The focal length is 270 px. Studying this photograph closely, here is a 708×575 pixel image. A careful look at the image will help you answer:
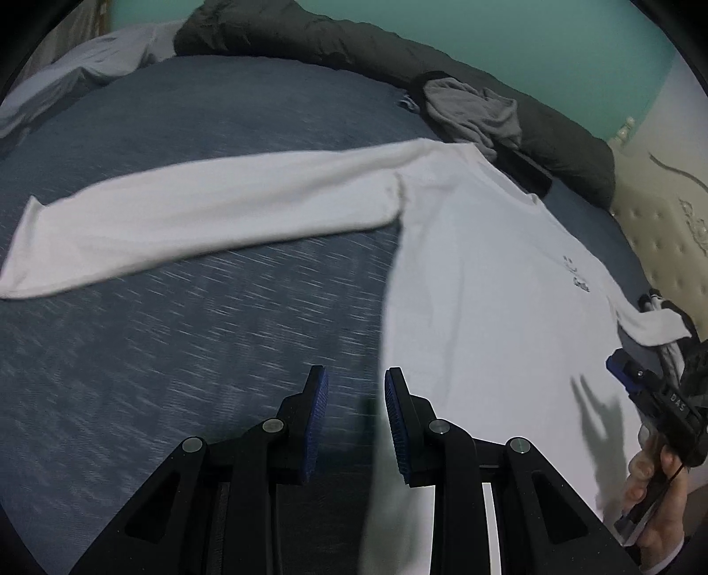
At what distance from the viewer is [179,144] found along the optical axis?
229 millimetres

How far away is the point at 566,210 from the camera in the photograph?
58.8 centimetres

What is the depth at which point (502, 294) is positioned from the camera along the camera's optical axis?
251mm

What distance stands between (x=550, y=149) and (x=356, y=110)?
80.6cm

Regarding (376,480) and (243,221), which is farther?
(243,221)

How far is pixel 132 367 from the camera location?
116 mm

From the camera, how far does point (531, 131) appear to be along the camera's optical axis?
0.68m

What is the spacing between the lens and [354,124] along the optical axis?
0.37m

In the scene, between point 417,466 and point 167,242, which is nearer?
point 417,466

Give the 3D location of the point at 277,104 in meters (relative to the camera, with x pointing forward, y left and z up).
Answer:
(0.353, 0.129, 0.326)

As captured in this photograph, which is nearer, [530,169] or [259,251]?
[259,251]

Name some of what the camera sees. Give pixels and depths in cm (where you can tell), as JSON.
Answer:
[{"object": "tufted headboard", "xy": [654, 230]}, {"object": "white long-sleeve shirt", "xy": [486, 288], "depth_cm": 24.6}, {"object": "blue bed", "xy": [176, 354], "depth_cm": 13.2}, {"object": "dark grey duvet", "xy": [309, 40]}]

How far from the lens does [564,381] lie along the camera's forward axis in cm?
22.0

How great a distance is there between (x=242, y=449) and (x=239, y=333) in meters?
0.10

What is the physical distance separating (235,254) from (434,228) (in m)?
0.19

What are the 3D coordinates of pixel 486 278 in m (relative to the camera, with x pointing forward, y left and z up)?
(0.253, -0.133, 0.023)

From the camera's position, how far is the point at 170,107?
0.28m

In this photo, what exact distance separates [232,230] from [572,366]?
36.9cm
